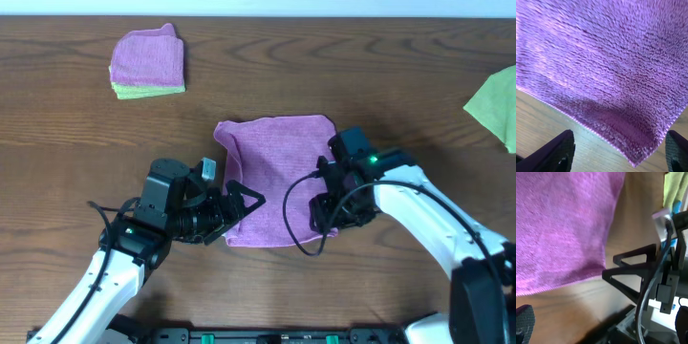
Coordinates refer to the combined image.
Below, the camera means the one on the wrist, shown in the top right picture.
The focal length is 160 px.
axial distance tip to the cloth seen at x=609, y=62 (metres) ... 0.041
